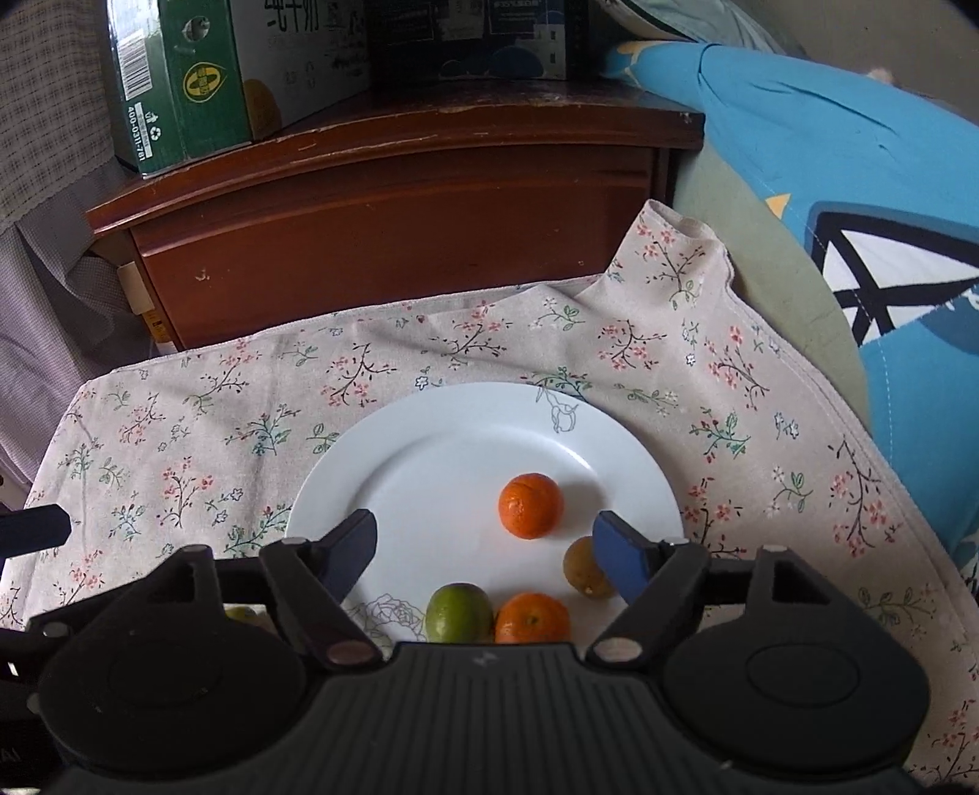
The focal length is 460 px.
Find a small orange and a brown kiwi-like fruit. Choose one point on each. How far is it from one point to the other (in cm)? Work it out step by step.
Small orange: at (532, 501), depth ≈ 21.5 cm
Brown kiwi-like fruit: at (582, 572), depth ≈ 18.8 cm
Offset in the image plane ≈ 3.4 cm
Depth offset = 21.5 - 18.8 = 2.7 cm
Distance = √(offset in the image plane² + depth offset²) = √(3.4² + 2.7²) = 4.3 cm
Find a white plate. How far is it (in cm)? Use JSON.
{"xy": [429, 462], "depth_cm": 26.1}
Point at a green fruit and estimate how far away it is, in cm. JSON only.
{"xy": [460, 611], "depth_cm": 17.5}
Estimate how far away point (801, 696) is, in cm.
4.0
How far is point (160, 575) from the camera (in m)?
0.07
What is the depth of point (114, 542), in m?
0.23
